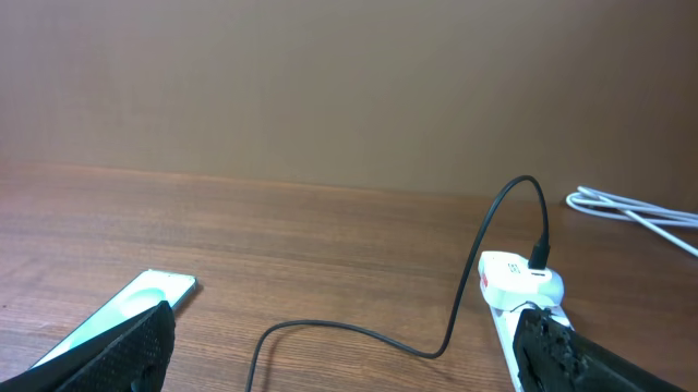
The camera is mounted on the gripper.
The forward offset of the phone seen at [156, 286] from the gripper's fingertips along the approach axis is 9 inches.
The side offset from the fingertips to the phone seen at [156, 286] works out to 8 inches left.
